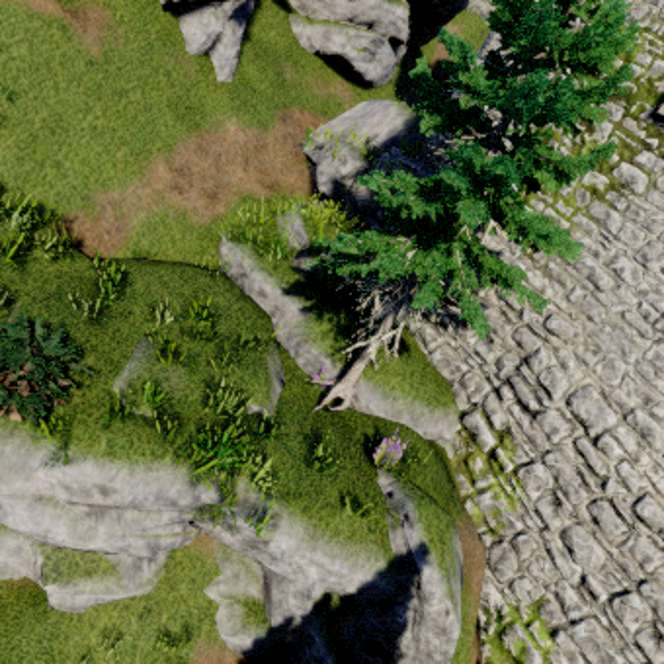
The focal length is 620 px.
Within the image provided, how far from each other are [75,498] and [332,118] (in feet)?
52.0

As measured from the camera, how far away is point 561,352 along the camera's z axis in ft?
43.8

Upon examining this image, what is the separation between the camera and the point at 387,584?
10616 millimetres

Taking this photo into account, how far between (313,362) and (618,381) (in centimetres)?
629

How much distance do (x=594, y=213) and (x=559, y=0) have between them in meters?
4.78

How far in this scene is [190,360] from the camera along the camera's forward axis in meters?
11.9

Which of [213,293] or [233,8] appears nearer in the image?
[213,293]

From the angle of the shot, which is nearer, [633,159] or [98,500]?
[98,500]

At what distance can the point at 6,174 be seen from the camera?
12993 mm

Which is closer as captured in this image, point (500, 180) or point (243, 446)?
point (500, 180)

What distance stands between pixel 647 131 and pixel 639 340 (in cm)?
424

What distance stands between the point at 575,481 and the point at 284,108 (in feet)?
44.9

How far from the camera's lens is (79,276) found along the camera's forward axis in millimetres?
12747

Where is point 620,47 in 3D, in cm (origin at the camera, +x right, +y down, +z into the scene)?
(465, -461, 989)

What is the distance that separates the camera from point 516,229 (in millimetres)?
11200

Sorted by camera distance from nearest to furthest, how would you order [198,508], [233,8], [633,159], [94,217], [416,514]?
[198,508] → [416,514] → [633,159] → [94,217] → [233,8]

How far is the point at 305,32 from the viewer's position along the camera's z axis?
2134 cm

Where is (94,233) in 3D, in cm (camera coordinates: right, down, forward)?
(-536, -226, 1395)

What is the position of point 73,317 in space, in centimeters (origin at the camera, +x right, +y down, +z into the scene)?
(-476, -30, 1144)

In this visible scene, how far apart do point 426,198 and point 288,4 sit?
48.7ft

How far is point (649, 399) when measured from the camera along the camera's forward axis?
12194 millimetres

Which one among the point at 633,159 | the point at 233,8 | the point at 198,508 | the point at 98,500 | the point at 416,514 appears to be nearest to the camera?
the point at 98,500

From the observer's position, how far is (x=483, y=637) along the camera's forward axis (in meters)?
13.2
